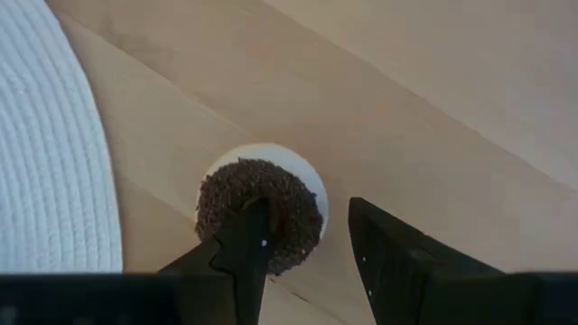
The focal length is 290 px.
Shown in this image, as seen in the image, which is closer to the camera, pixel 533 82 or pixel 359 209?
pixel 359 209

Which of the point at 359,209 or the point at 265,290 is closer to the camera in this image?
the point at 359,209

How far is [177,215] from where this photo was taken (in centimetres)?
12.9

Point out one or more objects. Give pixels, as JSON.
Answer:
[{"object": "brown sprinkled mini donut", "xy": [272, 231]}]

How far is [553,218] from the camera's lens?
0.12 meters

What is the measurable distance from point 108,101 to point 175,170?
1.70 inches

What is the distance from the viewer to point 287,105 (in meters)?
0.12

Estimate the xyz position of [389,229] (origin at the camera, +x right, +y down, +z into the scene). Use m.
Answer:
(0.026, 0.017, 0.075)

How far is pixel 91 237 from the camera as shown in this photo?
0.430 ft

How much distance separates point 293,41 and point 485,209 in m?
0.10

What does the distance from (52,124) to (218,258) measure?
121 millimetres

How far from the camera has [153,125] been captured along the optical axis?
128 millimetres

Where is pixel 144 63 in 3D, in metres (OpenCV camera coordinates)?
(-0.063, -0.043, 0.127)

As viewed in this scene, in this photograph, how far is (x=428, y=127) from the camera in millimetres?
118

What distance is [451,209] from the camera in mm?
119

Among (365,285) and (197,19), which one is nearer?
(365,285)

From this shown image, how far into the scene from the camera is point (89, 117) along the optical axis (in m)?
0.13
